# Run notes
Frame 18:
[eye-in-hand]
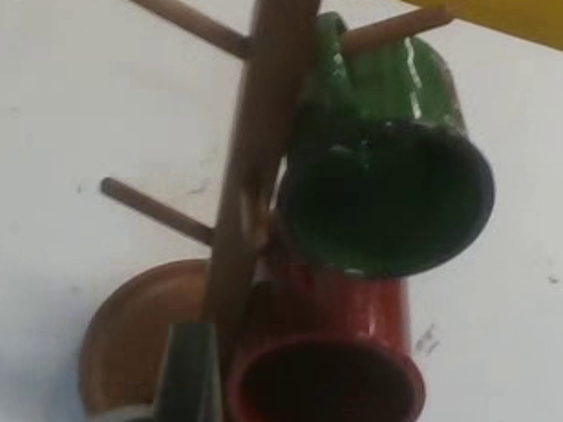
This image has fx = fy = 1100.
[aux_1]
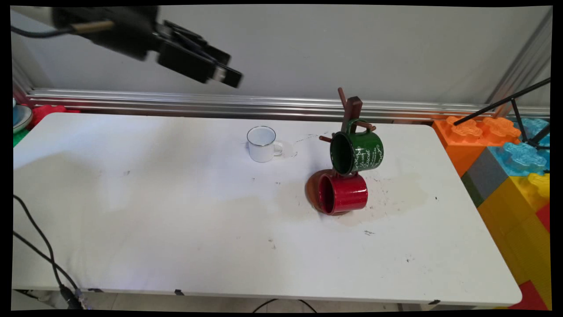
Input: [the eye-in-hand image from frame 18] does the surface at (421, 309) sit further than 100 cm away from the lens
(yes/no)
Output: no
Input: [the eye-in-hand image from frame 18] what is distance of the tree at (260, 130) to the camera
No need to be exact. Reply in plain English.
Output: Measured from the camera, the tree at (260, 130) is 46 cm away.
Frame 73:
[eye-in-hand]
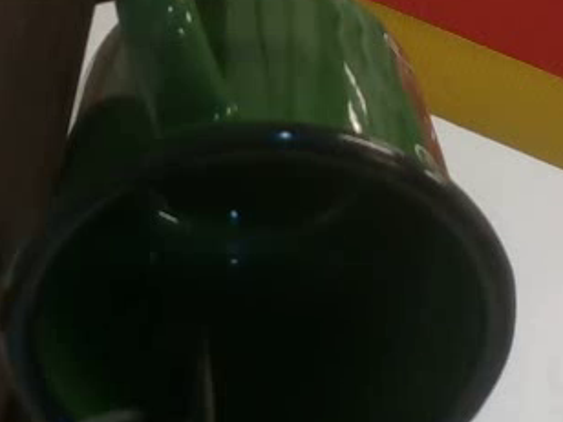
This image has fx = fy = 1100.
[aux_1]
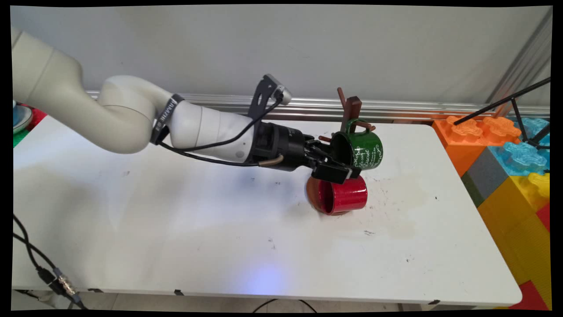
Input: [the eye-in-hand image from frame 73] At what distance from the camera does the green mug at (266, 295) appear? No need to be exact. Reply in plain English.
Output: Looking through the camera, the green mug at (266, 295) is about 25 cm away.
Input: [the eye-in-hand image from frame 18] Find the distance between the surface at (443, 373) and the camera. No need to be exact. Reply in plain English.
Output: The camera is separated from the surface at (443, 373) by 67 cm.
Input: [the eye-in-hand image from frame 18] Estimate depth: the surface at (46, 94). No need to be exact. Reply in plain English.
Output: The camera is separated from the surface at (46, 94) by 77 cm.
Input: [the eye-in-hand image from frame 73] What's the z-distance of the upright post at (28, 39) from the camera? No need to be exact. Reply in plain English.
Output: The z-distance from the camera to the upright post at (28, 39) is 18 cm.
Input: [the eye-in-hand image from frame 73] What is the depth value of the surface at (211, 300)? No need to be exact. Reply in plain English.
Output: Seen from the camera, the surface at (211, 300) lies at a depth of 25 cm.
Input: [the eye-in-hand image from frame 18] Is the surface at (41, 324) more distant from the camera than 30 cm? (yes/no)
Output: yes
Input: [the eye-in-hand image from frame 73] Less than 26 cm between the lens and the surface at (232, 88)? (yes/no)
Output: yes
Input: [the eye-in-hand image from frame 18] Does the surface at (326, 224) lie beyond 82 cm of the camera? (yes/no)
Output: no
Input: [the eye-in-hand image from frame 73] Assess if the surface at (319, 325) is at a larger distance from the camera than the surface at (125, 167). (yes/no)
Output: yes
